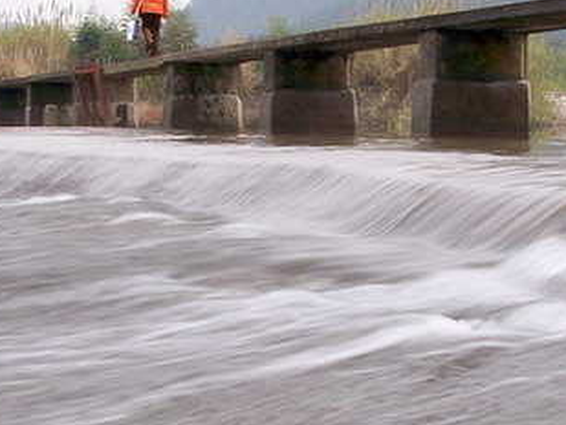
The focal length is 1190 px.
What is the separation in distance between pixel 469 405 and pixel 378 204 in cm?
232

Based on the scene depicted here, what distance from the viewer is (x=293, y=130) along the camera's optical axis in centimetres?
1074

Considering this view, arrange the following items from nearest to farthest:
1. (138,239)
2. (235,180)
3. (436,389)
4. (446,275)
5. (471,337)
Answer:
(436,389) < (471,337) < (446,275) < (138,239) < (235,180)

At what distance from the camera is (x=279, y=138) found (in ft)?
29.6

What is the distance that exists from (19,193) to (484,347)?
15.1 ft

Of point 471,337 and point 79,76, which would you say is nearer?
point 471,337

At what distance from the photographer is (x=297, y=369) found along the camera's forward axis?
2035mm

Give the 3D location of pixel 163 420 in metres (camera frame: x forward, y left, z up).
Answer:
(1.72, 0.17, -0.30)

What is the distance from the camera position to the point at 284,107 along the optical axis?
1099 centimetres

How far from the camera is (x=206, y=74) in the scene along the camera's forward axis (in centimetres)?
1357

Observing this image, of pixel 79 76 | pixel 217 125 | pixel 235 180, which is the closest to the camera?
pixel 235 180

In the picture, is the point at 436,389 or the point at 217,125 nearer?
the point at 436,389

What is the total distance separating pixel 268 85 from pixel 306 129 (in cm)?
59

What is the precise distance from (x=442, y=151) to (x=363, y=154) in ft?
1.67

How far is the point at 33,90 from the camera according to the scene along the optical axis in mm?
18750

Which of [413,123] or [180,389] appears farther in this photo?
[413,123]

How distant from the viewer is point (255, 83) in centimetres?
1818

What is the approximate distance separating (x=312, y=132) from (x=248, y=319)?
27.2ft

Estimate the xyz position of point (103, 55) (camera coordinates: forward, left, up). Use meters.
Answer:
(25.31, 3.81, 3.33)

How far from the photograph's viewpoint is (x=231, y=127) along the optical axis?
13.4 metres

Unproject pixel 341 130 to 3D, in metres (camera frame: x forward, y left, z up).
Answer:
(11.27, -0.56, 0.77)

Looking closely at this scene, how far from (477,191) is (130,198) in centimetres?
232

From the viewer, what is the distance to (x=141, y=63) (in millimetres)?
14090
